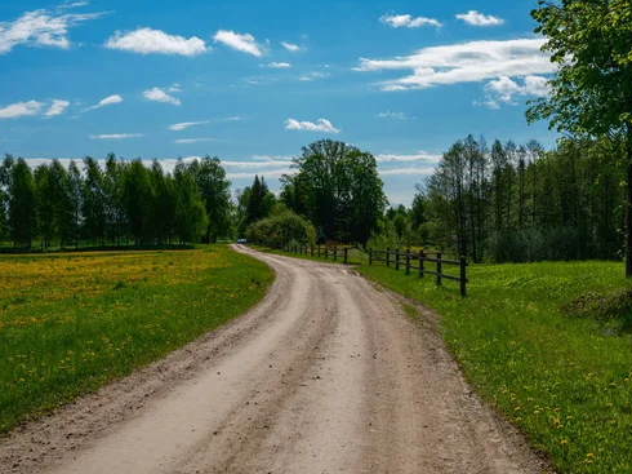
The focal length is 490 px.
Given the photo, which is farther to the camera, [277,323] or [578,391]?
[277,323]

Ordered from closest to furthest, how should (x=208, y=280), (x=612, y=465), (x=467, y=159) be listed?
(x=612, y=465) < (x=208, y=280) < (x=467, y=159)

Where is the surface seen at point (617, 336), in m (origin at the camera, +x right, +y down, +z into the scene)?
(7.16, 2.36, 11.41)

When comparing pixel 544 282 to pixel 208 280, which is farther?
pixel 208 280

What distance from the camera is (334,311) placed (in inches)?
682

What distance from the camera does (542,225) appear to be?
59.5 metres

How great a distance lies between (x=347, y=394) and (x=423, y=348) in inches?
163

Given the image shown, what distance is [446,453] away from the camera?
19.6ft

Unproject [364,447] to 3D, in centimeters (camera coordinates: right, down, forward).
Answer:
(61, 266, 617)

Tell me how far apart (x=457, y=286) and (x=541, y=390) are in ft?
51.1

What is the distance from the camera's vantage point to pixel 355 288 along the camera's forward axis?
24078 mm

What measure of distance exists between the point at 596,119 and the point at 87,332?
15911 millimetres

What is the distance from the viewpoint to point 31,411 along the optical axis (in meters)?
7.85

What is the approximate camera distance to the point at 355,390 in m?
8.57

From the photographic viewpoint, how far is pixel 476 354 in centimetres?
1069

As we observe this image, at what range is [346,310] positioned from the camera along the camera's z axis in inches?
689

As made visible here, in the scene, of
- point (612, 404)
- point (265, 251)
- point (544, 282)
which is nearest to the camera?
point (612, 404)

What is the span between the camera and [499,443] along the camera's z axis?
20.5 ft

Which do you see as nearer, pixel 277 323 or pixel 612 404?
pixel 612 404

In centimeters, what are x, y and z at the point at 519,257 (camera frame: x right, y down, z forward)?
(2068, 212, 4943)

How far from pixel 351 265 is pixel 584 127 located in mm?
25689

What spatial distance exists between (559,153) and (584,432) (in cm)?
6068

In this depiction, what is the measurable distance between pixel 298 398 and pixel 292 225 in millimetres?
67166
